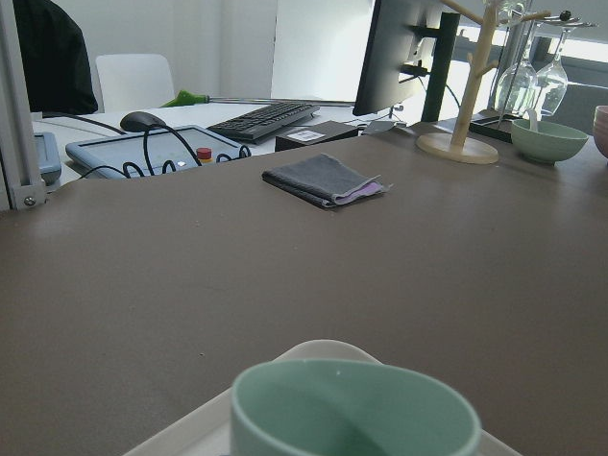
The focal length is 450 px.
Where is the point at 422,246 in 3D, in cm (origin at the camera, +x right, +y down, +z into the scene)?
(12.6, 1.9, 47.4)

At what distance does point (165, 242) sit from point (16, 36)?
0.715 ft

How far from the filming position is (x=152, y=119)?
1.07 metres

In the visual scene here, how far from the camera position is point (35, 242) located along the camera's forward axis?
0.40m

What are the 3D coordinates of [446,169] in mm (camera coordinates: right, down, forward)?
(231, -95, 725)

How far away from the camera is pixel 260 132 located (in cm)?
108.5

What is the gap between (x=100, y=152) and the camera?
0.83 m

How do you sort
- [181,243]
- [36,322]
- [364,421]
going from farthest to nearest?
1. [181,243]
2. [36,322]
3. [364,421]

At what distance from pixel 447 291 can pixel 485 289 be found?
4.0cm

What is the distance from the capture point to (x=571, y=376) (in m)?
0.32

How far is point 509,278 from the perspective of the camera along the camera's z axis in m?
0.43

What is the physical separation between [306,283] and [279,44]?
81.57 inches

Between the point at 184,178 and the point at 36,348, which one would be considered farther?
the point at 184,178

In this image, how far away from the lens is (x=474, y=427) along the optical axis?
17.2 centimetres

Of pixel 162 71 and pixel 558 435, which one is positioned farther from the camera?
pixel 162 71

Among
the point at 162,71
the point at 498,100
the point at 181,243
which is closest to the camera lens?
the point at 181,243

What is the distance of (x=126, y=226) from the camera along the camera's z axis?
44.2 centimetres

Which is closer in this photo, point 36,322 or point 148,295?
point 36,322

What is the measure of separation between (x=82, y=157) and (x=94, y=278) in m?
0.53

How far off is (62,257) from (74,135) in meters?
0.70

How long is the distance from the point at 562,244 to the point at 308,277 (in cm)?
32.1

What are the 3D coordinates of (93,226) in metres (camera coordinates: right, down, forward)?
(-0.204, -0.002, 0.435)

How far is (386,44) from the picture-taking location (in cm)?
86.6
